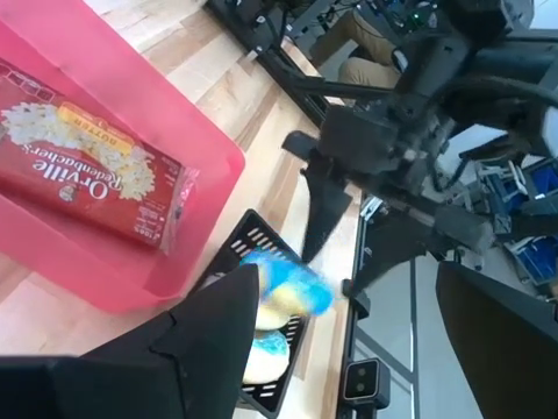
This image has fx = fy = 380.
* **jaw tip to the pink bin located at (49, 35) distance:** 369 millimeters
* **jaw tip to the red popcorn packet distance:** 283 millimeters
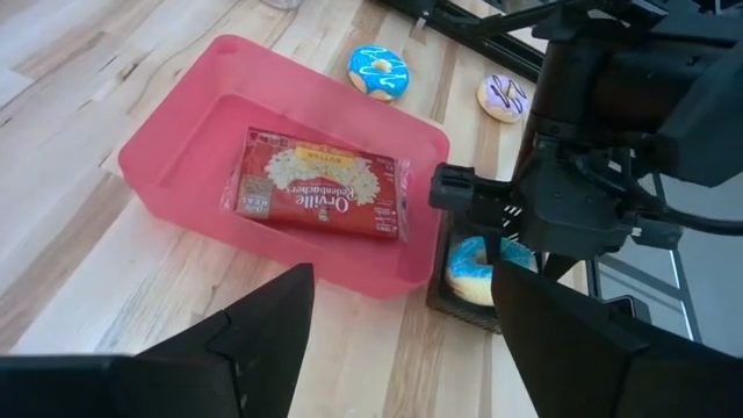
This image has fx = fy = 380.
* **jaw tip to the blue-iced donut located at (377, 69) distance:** 424 millimeters
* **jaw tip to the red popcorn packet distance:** 276 millimeters
